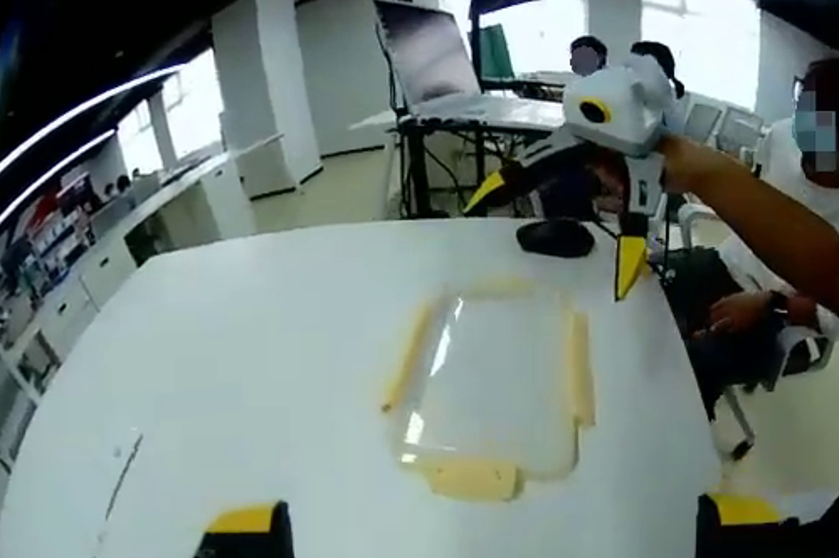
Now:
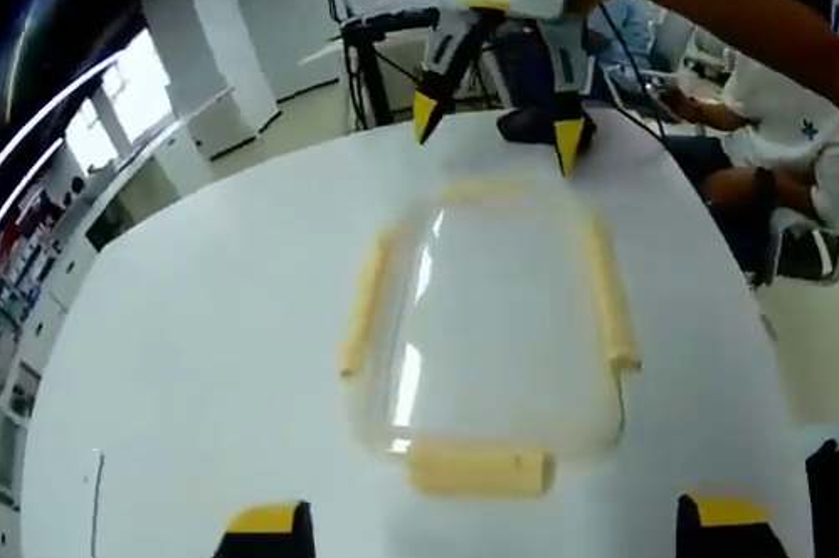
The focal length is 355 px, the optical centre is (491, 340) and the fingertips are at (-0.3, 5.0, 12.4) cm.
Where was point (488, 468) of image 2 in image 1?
[475, 477]
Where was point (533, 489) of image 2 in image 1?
[507, 495]
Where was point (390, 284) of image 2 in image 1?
[424, 348]
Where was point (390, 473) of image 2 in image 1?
[406, 477]
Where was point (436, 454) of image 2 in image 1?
[438, 465]
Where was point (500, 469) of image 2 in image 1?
[484, 479]
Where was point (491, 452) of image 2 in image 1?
[478, 467]
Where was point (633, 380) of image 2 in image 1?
[588, 432]
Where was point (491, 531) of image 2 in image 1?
[473, 521]
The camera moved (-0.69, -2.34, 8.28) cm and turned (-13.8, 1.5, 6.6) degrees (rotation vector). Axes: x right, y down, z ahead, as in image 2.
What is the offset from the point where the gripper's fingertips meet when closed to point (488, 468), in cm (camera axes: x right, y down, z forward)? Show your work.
Match in image 1: (475, 477)
Lens distortion: small
Corrected for the turn = (475, 477) rotated by (13.8, -1.5, -6.6) degrees = (477, 387)
Parallax in y = 387 - 468 = -81 px
Pixels from centre = 387 - 340 = 47 px
Depth = (focal length · move down - pixels from centre · move ahead) / parallax = (355 · (-2.34) - 47 · 8.28) / (-81) = (-830.7 - 389.16) / (-81) = -1219.86 / (-81) = 15.1 cm
Right of the camera ≈ -0.1 cm
Down from the camera ≈ 5.7 cm
Offset = (right, down, depth) - fingertips = (-0.1, 5.7, 15.1) - (-0.3, 5.0, 12.4) = (0.2, 0.7, 2.7) cm
Between the fingers? no
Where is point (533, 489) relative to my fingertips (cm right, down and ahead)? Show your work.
Match in image 1: (507, 495)
Lens distortion: small
Corrected for the turn = (507, 495) rotated by (13.8, -1.5, -6.6) degrees = (509, 399)
Parallax in y = 399 - 489 = -90 px
Pixels from centre = 399 - 340 = 59 px
Depth = (focal length · move down - pixels from centre · move ahead) / parallax = (355 · (-2.34) - 59 · 8.28) / (-90) = (-830.7 - 488.52) / (-90) = -1319.22 / (-90) = 14.7 cm
Right of the camera ≈ 1.9 cm
Down from the camera ≈ 6.6 cm
Offset = (right, down, depth) - fingertips = (1.9, 6.6, 14.7) - (-0.3, 5.0, 12.4) = (2.2, 1.6, 2.3) cm
Between the fingers? no
